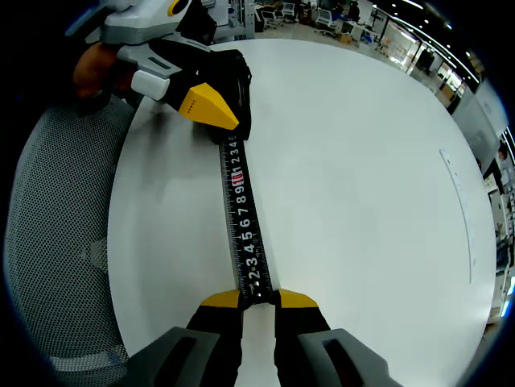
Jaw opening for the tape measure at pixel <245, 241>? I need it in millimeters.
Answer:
Approximately 22 mm.
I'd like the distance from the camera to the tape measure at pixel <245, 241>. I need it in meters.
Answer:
Approximately 0.119 m.
